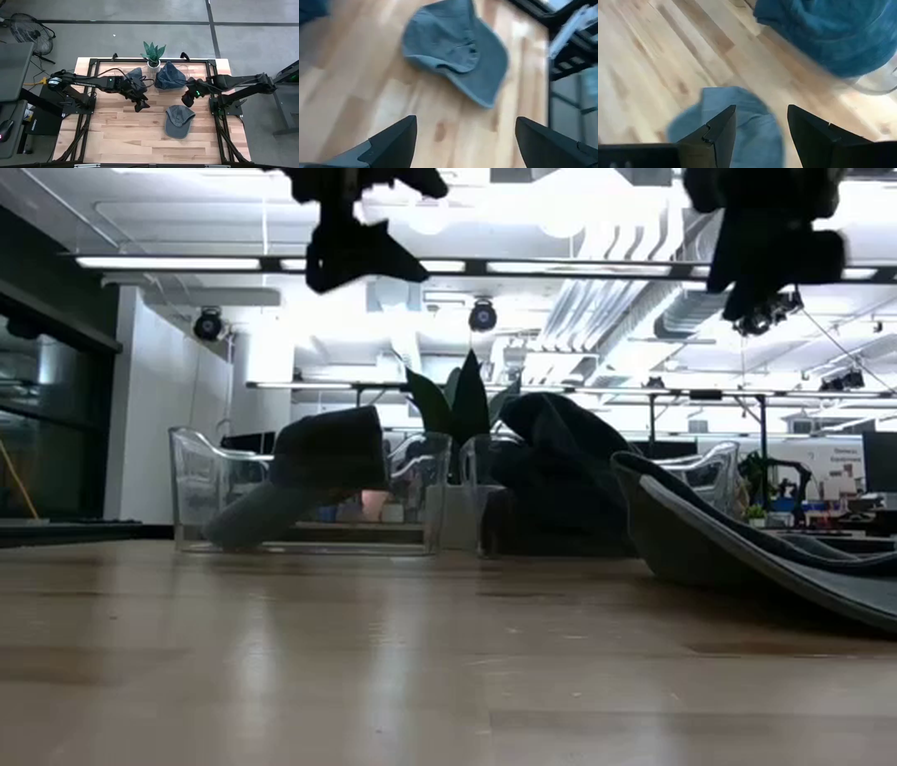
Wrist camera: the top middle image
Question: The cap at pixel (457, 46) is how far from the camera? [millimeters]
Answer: 394 millimeters.

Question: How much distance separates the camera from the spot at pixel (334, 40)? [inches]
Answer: 11.9 inches.

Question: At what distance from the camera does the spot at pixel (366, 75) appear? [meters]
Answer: 0.306 meters.

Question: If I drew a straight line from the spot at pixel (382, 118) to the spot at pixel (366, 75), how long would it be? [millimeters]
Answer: 74 millimeters.

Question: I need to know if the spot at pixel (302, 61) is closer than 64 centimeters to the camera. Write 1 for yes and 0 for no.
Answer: 1

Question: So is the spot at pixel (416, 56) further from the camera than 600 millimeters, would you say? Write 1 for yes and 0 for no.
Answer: 0

